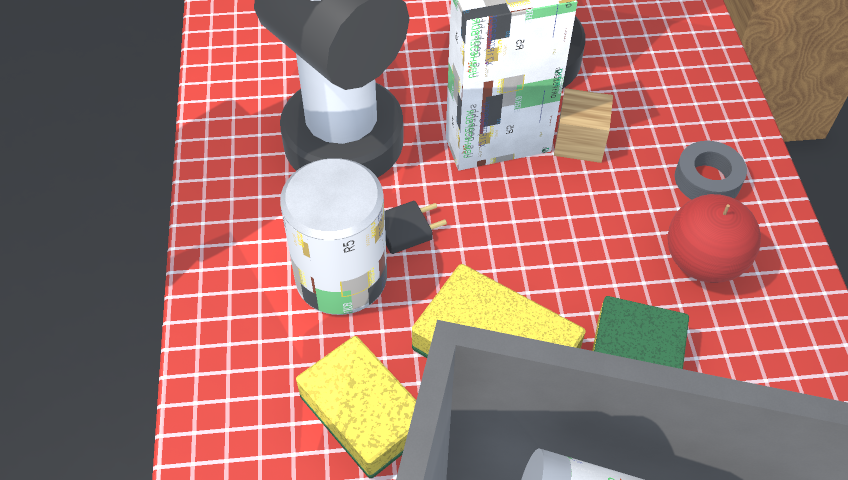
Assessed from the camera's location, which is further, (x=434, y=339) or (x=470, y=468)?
(x=470, y=468)

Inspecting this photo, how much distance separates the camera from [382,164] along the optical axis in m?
0.809

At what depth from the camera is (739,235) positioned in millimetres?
714

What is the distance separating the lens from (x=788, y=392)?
1.517ft

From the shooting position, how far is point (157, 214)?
1.684m

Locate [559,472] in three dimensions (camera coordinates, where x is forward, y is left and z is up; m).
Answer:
(0.481, -0.069, -0.119)

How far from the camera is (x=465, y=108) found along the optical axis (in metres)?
0.764

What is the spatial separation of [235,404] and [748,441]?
0.372 meters

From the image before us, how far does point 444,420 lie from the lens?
0.500 m

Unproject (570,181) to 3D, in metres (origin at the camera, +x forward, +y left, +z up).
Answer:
(0.822, -0.128, 0.051)

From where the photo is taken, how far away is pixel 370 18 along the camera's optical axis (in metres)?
0.687

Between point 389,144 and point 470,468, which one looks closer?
point 470,468

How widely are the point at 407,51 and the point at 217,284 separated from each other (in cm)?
30.9

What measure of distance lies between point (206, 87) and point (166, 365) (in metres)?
0.293

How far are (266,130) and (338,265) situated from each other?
0.737 ft

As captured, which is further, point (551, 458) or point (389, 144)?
point (389, 144)

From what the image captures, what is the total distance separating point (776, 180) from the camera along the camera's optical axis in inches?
32.43
